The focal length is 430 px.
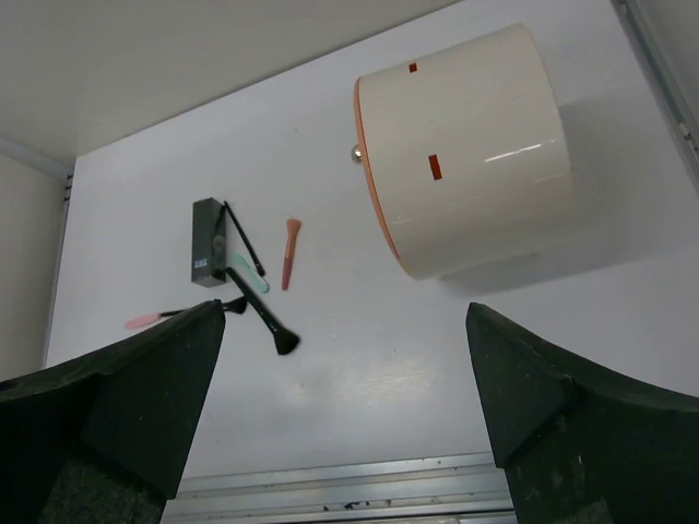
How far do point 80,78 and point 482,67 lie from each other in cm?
76.3

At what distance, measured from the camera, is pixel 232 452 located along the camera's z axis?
0.623 metres

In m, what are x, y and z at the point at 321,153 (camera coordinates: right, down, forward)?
(-0.064, -0.179, 0.728)

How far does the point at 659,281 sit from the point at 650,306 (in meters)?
0.032

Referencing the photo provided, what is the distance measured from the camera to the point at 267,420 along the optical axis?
2.029ft

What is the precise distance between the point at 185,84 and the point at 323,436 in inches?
27.48

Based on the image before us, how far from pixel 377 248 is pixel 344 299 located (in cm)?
9.0

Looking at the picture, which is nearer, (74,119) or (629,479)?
(629,479)

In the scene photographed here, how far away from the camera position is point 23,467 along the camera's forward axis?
0.207ft

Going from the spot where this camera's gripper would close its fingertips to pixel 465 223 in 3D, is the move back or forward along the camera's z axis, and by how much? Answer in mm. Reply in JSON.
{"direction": "forward", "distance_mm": 245}

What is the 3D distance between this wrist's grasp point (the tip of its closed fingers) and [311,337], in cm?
49.7

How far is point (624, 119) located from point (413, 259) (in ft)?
1.246

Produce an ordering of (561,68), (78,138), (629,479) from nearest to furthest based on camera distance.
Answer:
(629,479) < (561,68) < (78,138)

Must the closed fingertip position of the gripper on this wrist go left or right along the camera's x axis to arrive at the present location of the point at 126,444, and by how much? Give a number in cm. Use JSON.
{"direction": "left", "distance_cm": 4.4}

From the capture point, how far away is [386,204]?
38.8cm

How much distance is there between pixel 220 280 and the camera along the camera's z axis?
0.706 meters

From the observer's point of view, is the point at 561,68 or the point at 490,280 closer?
the point at 490,280

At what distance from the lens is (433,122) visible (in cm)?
37.6

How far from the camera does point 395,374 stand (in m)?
0.573

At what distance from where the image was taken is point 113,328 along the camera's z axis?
78.1 cm

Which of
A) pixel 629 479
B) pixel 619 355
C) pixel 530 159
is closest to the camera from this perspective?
pixel 629 479

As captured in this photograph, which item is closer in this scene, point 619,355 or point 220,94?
point 619,355

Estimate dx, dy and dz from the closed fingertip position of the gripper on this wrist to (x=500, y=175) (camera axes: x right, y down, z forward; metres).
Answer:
(0.127, -0.091, 0.216)

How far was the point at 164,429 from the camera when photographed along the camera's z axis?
0.351ft

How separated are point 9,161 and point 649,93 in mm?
1185

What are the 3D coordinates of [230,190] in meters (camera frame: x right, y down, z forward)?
(-0.233, -0.124, 0.778)

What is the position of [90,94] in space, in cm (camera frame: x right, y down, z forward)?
(-52.3, -32.0, 82.3)
